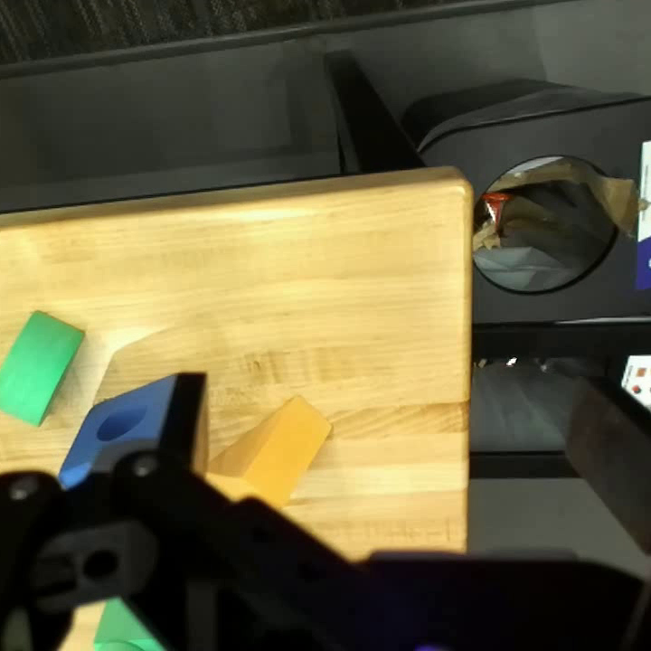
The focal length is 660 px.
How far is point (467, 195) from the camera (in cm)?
40.0
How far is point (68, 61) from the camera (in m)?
1.308
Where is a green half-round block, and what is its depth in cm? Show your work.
Pixel: (37, 366)
Endpoints: (10, 415), (59, 319)
Apparent span = sqrt((59 - 10)^2 + (415 - 319)^2) = 108 px
Physical span: about 7.1 cm
Distance from the camera = focal length * physical span / apparent span = 660 * 7.1 / 108 = 43.4 cm
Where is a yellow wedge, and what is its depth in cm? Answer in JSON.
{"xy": [287, 452], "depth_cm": 45.6}
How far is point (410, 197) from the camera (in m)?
0.401
